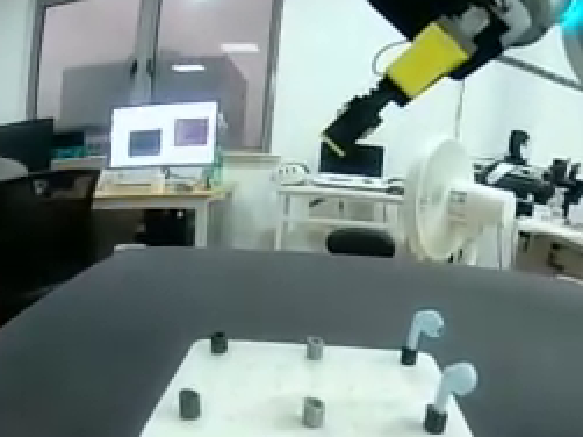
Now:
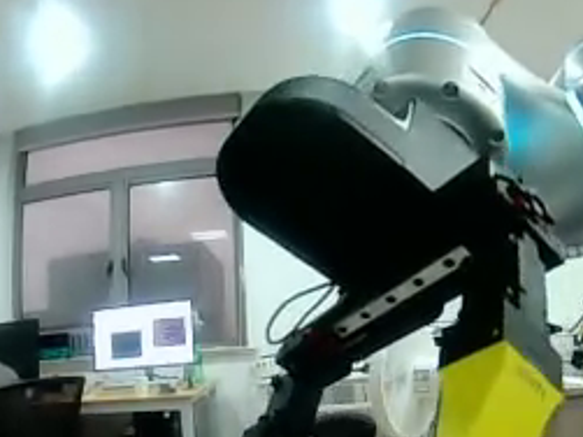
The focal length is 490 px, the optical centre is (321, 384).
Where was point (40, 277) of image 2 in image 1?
[56, 85]
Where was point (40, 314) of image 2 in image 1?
[55, 115]
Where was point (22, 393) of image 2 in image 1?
[32, 188]
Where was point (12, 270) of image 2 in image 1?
[29, 73]
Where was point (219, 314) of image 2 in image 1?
[242, 124]
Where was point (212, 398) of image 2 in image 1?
[228, 200]
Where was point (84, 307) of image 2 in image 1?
[103, 108]
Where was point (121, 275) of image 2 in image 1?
[145, 76]
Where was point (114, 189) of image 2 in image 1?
out of view
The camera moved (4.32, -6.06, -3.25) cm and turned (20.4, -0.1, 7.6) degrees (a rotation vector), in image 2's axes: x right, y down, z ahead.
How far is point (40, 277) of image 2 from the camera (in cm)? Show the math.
Match in image 1: (56, 85)
Lens distortion: too large to triangulate
Estimated depth ≈ 279.4 cm
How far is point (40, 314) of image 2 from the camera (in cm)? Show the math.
Match in image 1: (55, 115)
Lens distortion: too large to triangulate
Estimated depth ≈ 281.1 cm
